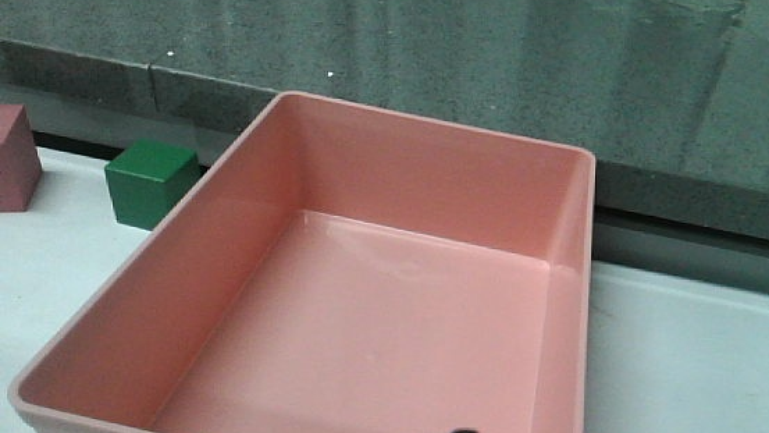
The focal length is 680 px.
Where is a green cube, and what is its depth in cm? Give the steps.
Pixel: (153, 173)
Opposite edges: (116, 212), (176, 146)
Apparent size = √((176 − 116)² + (212 − 146)²) = 89 px
Real size ≈ 6.8 cm
Depth = focal length × real size ÷ apparent size = 680 × 6.8 ÷ 89 = 52.0 cm
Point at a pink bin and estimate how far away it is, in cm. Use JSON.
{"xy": [366, 287], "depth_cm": 50.9}
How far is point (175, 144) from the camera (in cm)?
57.1
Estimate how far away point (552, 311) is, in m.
0.482
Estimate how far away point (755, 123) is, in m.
0.594
